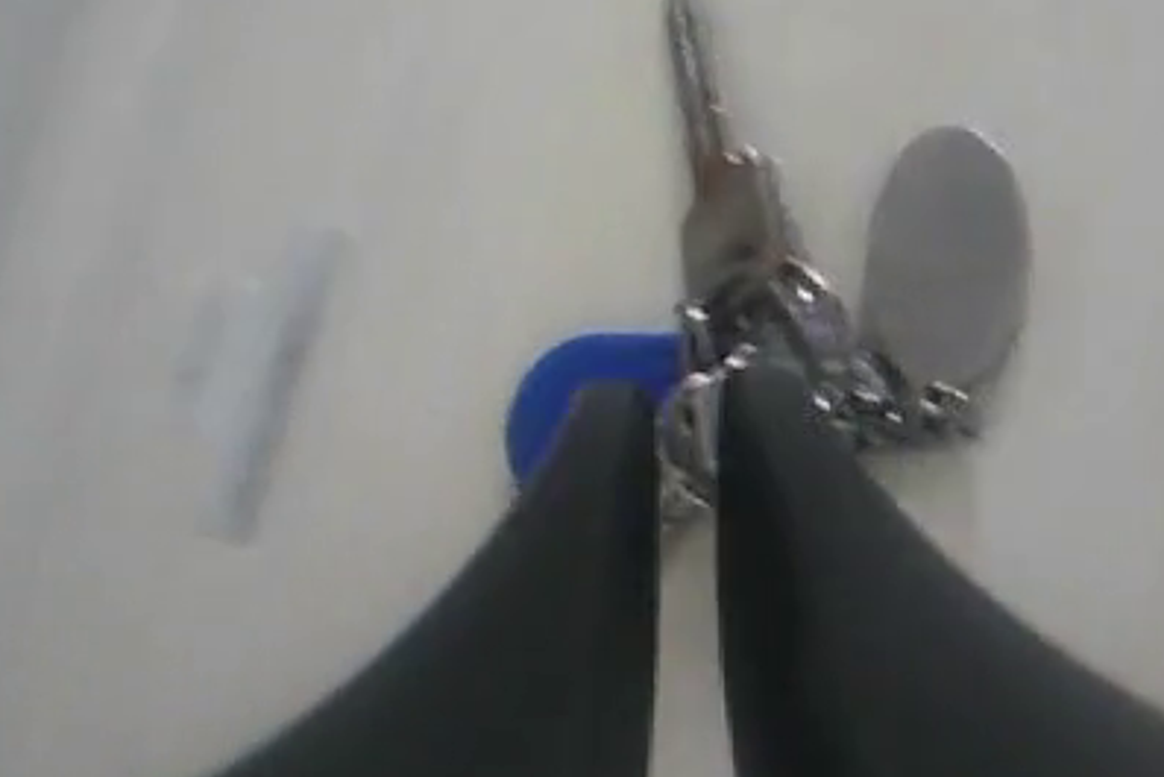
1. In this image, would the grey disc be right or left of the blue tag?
right
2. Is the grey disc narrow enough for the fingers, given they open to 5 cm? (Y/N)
Y
